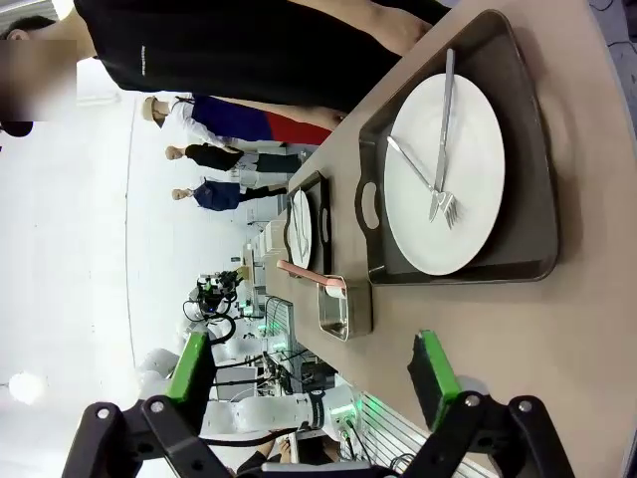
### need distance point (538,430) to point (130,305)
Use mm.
About 4844mm.

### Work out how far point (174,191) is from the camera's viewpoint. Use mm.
About 4234mm.

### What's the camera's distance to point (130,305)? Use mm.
About 4163mm.

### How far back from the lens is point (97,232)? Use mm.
About 4025mm.

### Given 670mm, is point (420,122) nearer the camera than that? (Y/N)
Y.

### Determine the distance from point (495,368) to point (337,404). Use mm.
About 828mm.

